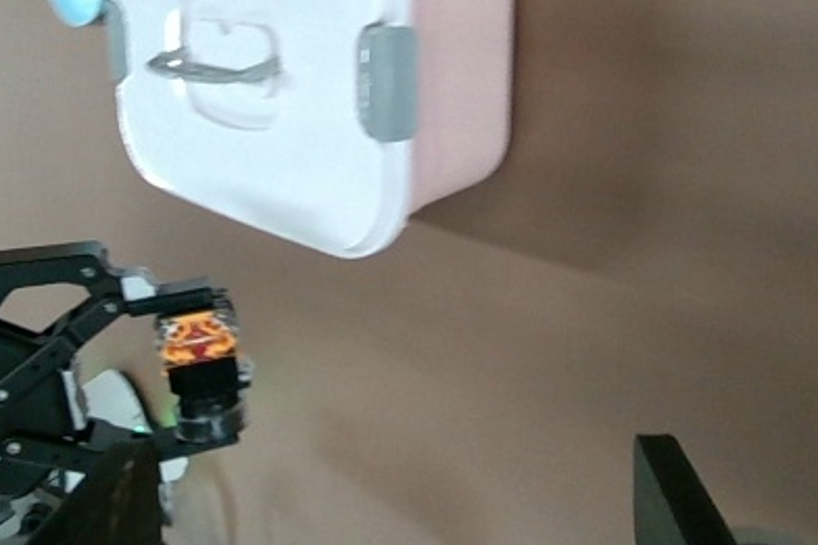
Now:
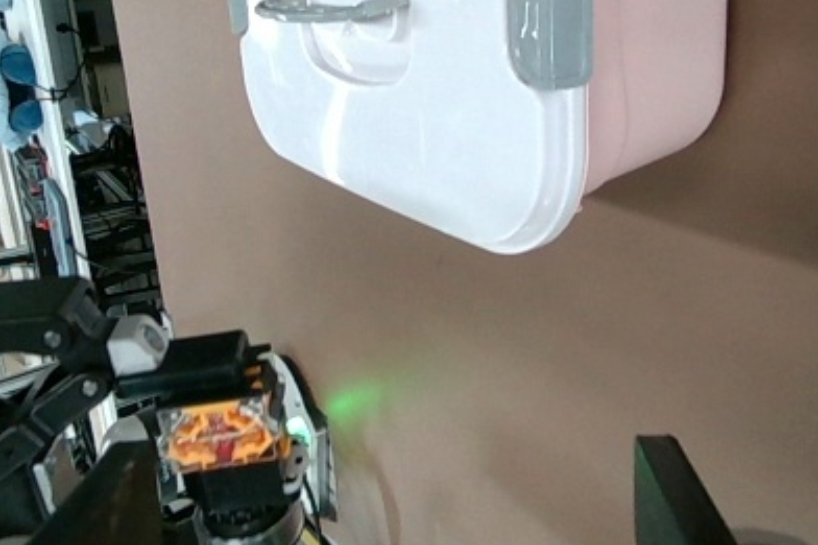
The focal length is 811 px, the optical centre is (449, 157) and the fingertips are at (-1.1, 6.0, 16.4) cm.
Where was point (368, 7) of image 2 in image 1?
[250, 72]
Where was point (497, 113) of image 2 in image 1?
[347, 156]
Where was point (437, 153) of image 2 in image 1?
[298, 183]
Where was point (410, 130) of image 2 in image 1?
[277, 165]
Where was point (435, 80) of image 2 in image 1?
[299, 129]
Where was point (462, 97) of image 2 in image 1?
[320, 143]
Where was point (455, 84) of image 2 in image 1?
[316, 133]
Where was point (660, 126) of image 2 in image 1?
[463, 165]
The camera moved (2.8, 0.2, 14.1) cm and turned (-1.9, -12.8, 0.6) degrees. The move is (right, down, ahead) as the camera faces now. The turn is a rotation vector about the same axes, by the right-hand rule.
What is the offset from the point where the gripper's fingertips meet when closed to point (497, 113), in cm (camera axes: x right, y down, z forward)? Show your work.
Same point in image 1: (347, 156)
Lens distortion: small
With the camera's turn undone = (347, 156) rotated by (1.9, 12.8, -0.6) degrees = (529, 129)
Shift in x = 529 − 497 = 32 px
Pixels from centre = 529 − 449 = 80 px
Depth = (focal length × move right − pixels from centre × move ahead) / shift = (811 × 2.8 − 80 × 14.1) / 32 = (2270.8 − 1128) / 32 = 1142.8 / 32 = 35.7 cm
Right of the camera = (x − centre x) × depth / focal length = (497 − 449) × 35.7 / 811 = 2.1 cm
Down from the camera = (y − centre y) × depth / focal length = (113 − 157) × 35.7 / 811 = -1.9 cm
Offset = (right, down, depth) − fingertips = (2.1, -1.9, 35.7) − (-1.1, 6.0, 16.4) = (3.2, -7.9, 19.3) cm
Between the fingers? no
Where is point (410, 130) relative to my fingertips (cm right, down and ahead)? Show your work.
Same point in image 1: (277, 165)
Lens distortion: small
With the camera's turn undone = (277, 165) rotated by (1.9, 12.8, -0.6) degrees = (461, 139)
Shift in x = 461 − 410 = 51 px
Pixels from centre = 461 − 449 = 12 px
Depth = (focal length × move right − pixels from centre × move ahead) / shift = (811 × 2.8 − 12 × 14.1) / 51 = (2270.8 − 169.2) / 51 = 2101.6 / 51 = 41.2 cm
Right of the camera = (x − centre x) × depth / focal length = (410 − 449) × 41.2 / 811 = -2.0 cm
Down from the camera = (y − centre y) × depth / focal length = (130 − 157) × 41.2 / 811 = -1.4 cm
Offset = (right, down, depth) − fingertips = (-2.0, -1.4, 41.2) − (-1.1, 6.0, 16.4) = (-0.9, -7.4, 24.8) cm
Between the fingers? no
